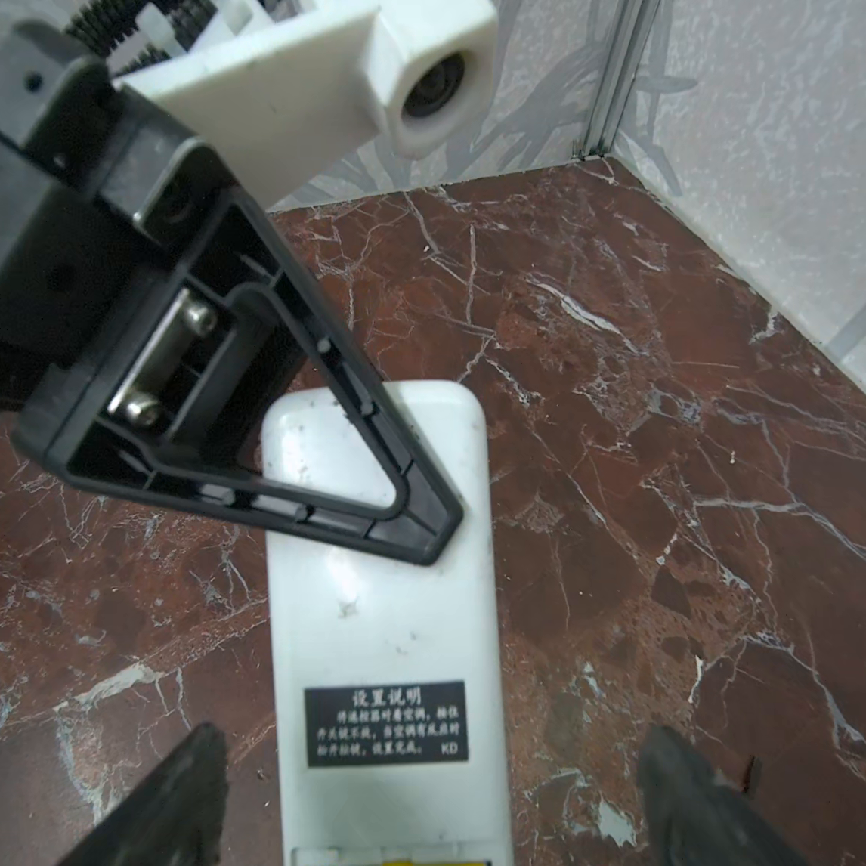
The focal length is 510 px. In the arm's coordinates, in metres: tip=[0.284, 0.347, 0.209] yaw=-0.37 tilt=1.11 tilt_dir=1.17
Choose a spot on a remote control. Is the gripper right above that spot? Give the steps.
Remote control: pixel (379, 619)
Spot straight below the gripper: (413, 770)
Gap right in the image ≈ -0.008 m
Gap up in the image ≈ 0.027 m
Image right, in the arm's axes = (cos(yaw), sin(yaw)) = (cos(-0.37), sin(-0.37)) = (0.932, -0.362)
Image up, in the arm's axes = (-sin(yaw), cos(yaw)) = (0.362, 0.932)
Move = gap right * image right + gap up * image up = -0.008 * (0.932, -0.362) + 0.027 * (0.362, 0.932) = (0.002, 0.028) m
Goal = tip + move = (0.284, 0.347) + (0.002, 0.028) = (0.286, 0.375) m
Length of the move = sqrt(0.002^2 + 0.028^2) = 0.028 m
Lined up (within 0.02 m)? 0.028 >= 0.02, so no
